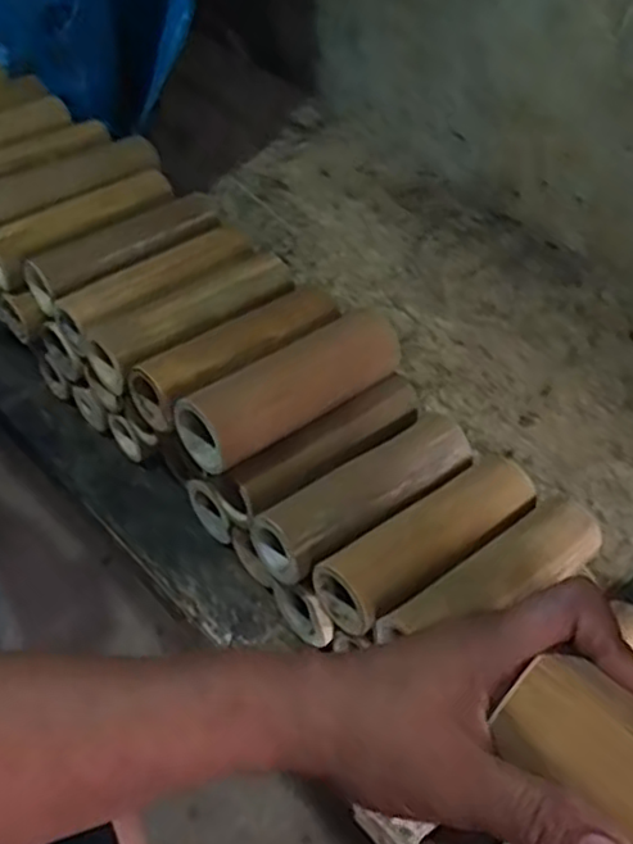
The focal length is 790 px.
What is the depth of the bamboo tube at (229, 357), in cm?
63.1
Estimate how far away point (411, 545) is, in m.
0.550
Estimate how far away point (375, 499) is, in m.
0.574
